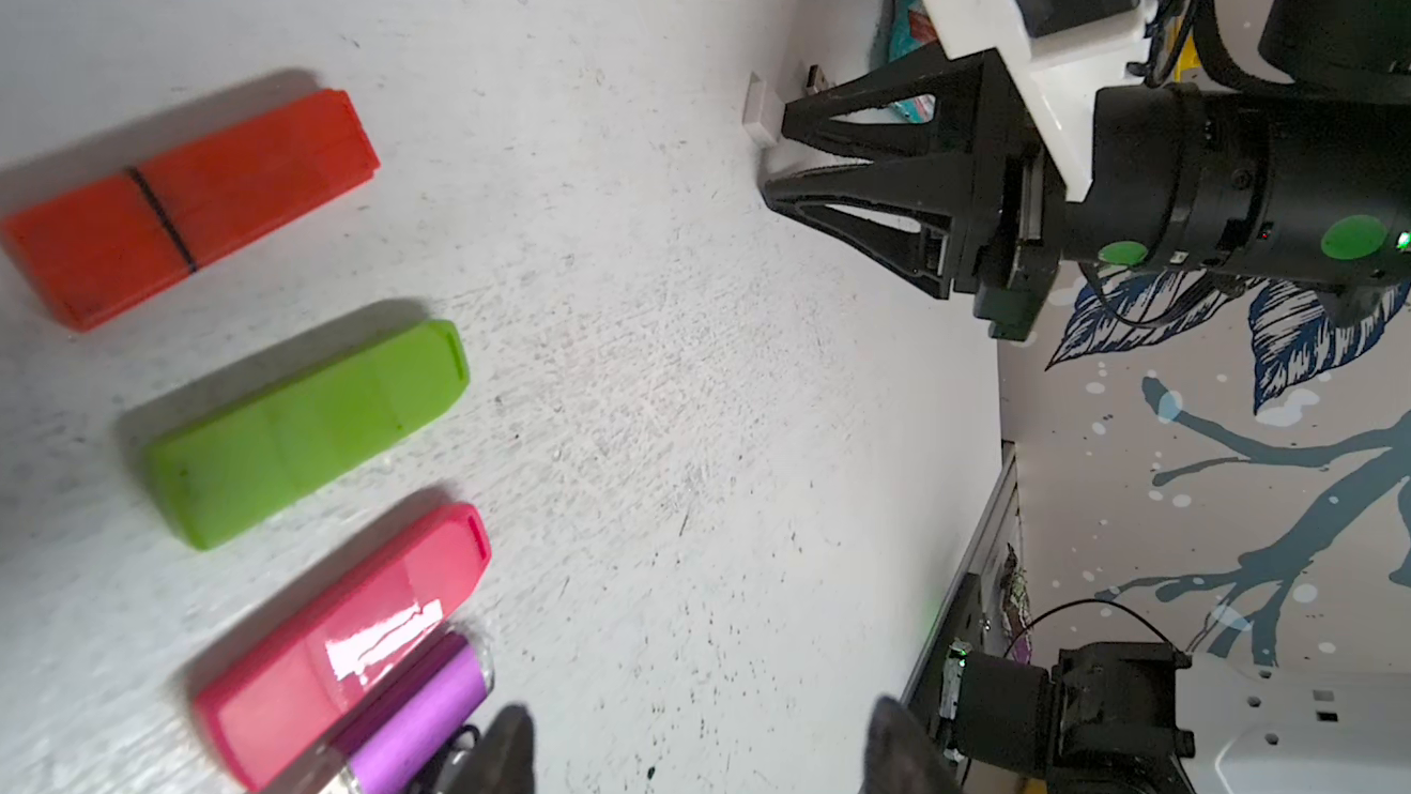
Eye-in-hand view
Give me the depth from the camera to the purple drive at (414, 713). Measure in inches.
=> 6 in or so.
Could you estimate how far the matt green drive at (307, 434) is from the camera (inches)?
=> The depth is 5 in.
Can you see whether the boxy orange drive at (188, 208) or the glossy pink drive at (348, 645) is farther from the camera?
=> The farther one is the glossy pink drive.
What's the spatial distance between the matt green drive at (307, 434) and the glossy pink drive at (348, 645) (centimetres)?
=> Around 4 cm, point to point.
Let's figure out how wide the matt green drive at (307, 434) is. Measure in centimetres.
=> Best guess: 2 cm.
